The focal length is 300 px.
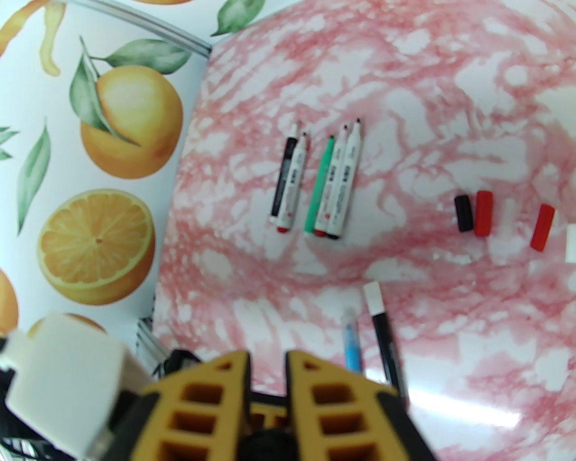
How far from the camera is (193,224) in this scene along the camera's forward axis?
0.54 m

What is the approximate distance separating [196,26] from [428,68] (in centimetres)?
58.4

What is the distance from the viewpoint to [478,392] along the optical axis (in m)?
0.18

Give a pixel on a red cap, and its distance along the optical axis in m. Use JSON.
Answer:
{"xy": [483, 213], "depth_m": 0.202}

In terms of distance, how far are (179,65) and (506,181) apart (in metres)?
0.74

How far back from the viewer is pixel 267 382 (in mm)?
351

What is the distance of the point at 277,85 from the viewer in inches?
17.28

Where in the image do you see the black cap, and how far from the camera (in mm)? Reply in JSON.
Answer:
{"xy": [463, 213], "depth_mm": 217}

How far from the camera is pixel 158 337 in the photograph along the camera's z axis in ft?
1.91

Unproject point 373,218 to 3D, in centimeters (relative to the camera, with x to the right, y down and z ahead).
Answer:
(10.5, 0.1, 29.5)

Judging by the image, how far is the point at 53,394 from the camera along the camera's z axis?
49 mm

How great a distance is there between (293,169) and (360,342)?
216 millimetres

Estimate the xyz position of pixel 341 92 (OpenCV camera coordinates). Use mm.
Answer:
(89, -157, 349)

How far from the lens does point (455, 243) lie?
229 mm

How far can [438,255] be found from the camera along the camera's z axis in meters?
0.24

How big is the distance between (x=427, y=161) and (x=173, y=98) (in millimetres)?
625

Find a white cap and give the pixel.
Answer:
(571, 243)

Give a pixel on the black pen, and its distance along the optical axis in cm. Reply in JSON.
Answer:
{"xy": [384, 342], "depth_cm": 24.6}

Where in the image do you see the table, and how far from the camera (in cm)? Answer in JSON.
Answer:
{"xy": [450, 112], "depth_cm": 24.5}

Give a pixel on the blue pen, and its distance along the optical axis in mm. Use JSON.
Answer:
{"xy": [353, 344], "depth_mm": 274}

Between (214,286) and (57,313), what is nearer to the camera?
(57,313)

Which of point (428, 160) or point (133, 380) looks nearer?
point (133, 380)

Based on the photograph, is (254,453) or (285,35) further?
(285,35)
